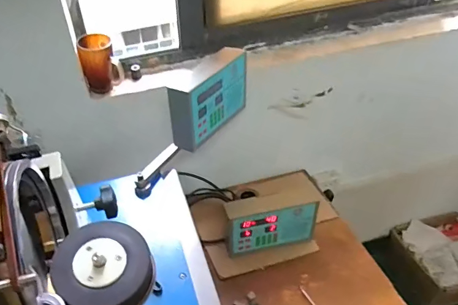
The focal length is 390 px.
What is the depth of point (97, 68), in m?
0.890
